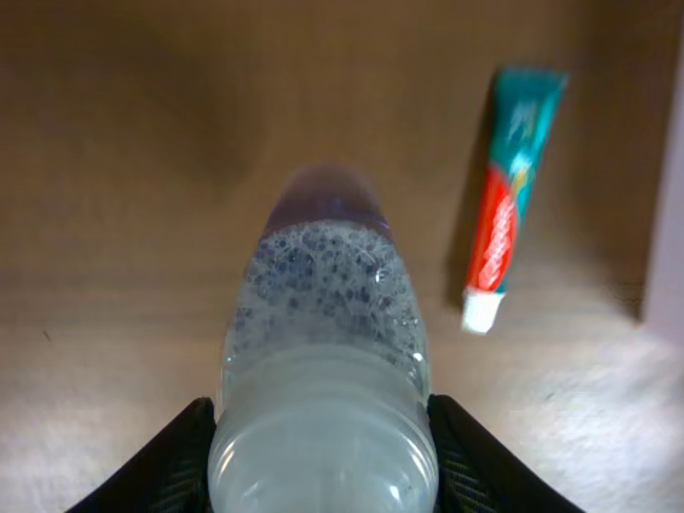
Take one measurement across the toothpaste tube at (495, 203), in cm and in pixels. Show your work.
Real size ≈ 14.3 cm
Endpoints: (463, 315), (534, 70)
Size in pixels = sqrt((534 - 463)^2 + (315 - 70)^2) = 255 px
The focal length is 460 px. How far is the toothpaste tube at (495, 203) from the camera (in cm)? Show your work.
Distance = focal length * real size / size in pixels = 460 * 14.3 / 255 = 25.8 cm
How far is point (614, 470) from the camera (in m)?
0.310
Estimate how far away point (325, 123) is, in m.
0.262
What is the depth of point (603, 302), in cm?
28.5
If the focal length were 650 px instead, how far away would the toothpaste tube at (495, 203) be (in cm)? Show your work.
Distance = focal length * real size / size in pixels = 650 * 14.3 / 255 = 36.5 cm
